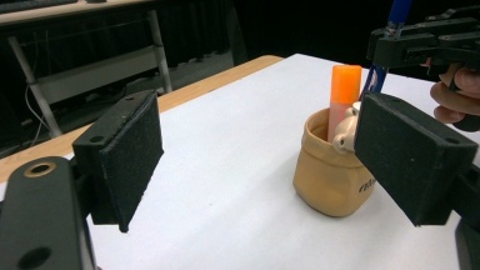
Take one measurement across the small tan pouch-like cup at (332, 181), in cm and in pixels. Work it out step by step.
Actual size ≈ 8.4 cm
Edges: (302, 136), (353, 212)
Size in pixels = sqrt((353 - 302)^2 + (212 - 136)^2) = 92 px
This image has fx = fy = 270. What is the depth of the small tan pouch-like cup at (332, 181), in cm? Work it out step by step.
Depth = focal length * actual size / size in pixels = 270 * 8.4 / 92 = 24.7 cm
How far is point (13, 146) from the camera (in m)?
1.526
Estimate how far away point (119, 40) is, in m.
2.000
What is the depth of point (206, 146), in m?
0.366
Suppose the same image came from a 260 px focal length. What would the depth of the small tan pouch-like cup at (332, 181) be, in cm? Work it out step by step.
Depth = focal length * actual size / size in pixels = 260 * 8.4 / 92 = 23.7 cm
